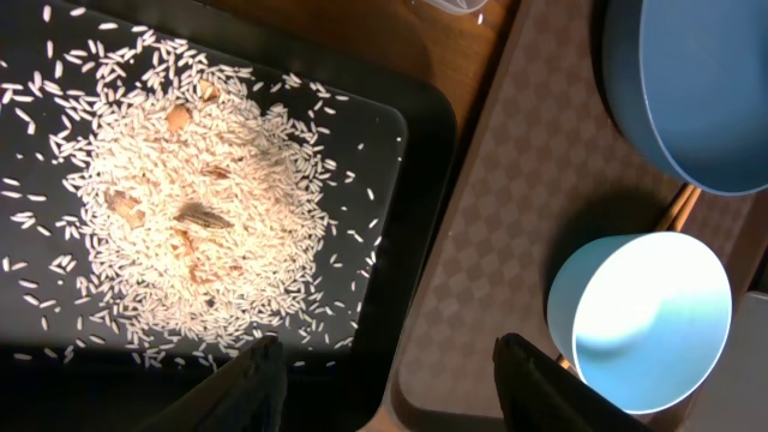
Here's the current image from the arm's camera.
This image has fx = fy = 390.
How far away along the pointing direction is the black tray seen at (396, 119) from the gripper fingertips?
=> approximately 14.9 centimeters
